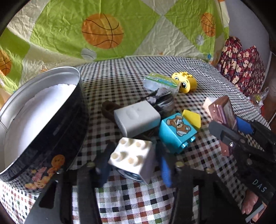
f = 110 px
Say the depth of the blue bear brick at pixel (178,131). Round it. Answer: The camera is 0.12 m from the blue bear brick at pixel (178,131).
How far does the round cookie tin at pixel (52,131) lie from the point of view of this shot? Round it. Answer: It's roughly 0.08 m from the lens.
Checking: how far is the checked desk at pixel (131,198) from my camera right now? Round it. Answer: I'd say 0.09 m.
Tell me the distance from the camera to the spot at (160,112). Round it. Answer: About 0.14 m.
